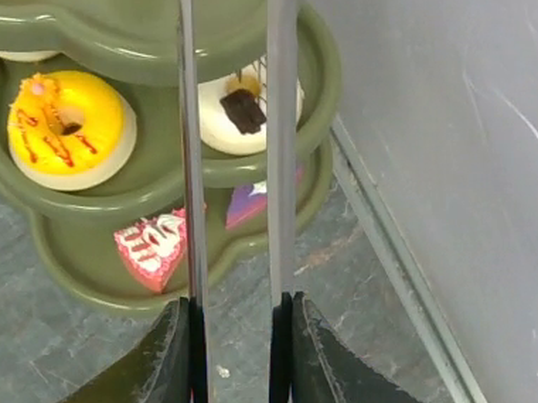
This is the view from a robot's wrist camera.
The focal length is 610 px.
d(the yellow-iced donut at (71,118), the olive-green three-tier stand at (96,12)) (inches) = 4.1
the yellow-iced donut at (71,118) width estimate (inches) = 2.6
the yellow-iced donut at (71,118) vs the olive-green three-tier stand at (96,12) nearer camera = olive-green three-tier stand
